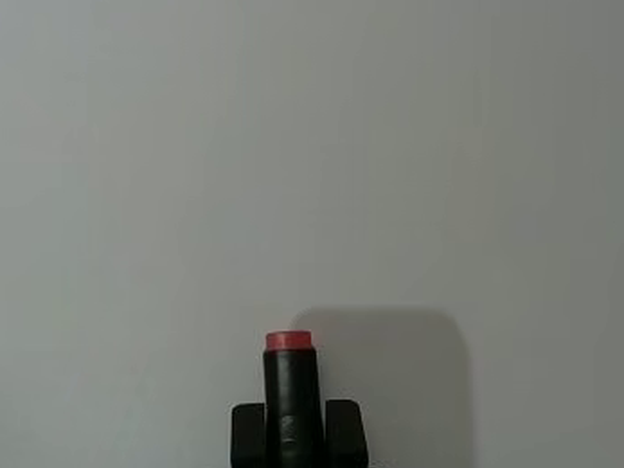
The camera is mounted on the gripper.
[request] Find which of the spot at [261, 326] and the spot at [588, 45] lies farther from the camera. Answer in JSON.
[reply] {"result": "spot at [588, 45]"}
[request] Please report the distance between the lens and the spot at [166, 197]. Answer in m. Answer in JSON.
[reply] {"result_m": 0.210}
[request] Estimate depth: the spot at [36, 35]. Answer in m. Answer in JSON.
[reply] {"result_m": 0.222}
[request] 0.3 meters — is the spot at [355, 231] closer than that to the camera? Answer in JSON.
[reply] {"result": true}
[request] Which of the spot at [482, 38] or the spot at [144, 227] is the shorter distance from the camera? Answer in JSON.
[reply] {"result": "spot at [144, 227]"}
